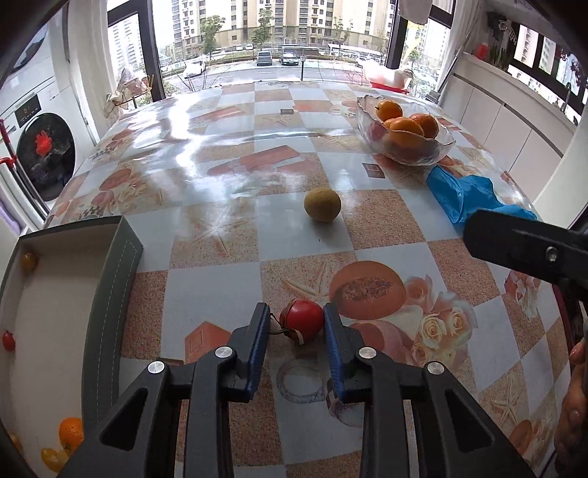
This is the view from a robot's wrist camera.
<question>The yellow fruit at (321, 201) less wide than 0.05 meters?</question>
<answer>Yep</answer>
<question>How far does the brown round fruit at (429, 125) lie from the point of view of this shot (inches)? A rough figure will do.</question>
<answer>7 inches</answer>
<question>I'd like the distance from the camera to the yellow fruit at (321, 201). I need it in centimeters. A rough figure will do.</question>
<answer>15 centimeters</answer>
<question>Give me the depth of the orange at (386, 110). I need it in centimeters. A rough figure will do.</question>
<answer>23 centimeters</answer>
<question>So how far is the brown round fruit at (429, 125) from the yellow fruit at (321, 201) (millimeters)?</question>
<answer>168 millimeters</answer>
